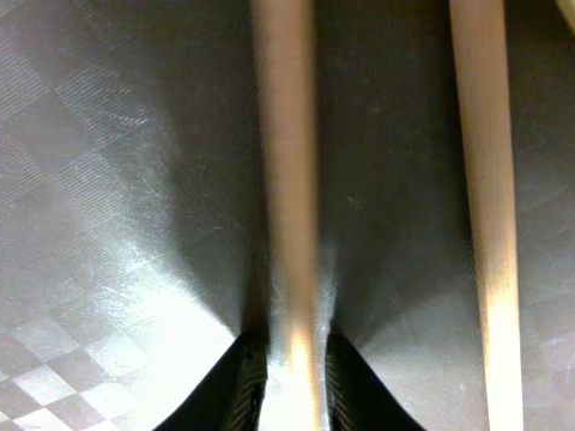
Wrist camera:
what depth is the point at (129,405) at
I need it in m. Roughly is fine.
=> I'd estimate 0.11 m.
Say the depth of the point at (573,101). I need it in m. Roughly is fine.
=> About 0.07 m.
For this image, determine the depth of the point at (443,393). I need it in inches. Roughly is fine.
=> The point at (443,393) sits about 4 in away.
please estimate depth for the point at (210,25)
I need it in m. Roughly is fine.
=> I'd estimate 0.06 m.
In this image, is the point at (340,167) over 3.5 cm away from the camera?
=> Yes.
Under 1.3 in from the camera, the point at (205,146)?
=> No.
